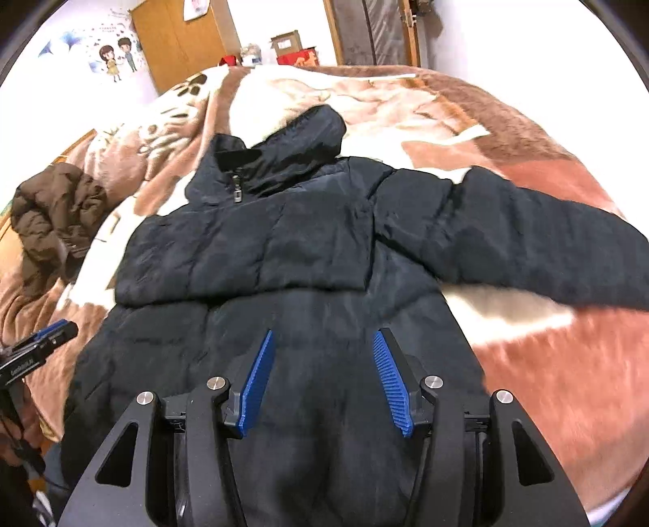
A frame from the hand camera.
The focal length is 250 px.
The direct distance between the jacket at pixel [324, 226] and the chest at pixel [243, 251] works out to 3.6 in.
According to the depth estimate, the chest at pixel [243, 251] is 10.2 in from the camera.
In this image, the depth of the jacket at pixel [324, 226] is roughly 10.1 in.
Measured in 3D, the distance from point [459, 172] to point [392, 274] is 9.4 in.
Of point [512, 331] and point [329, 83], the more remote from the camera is point [329, 83].
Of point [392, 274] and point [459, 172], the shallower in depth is point [392, 274].
